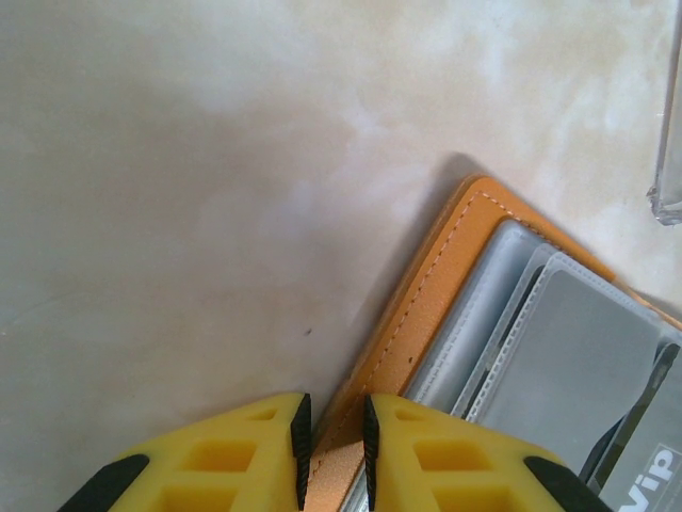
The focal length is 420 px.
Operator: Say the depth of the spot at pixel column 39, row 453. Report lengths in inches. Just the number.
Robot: 2.9
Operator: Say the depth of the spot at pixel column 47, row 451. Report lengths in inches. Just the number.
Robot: 2.9
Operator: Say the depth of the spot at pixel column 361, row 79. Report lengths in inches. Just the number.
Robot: 3.1
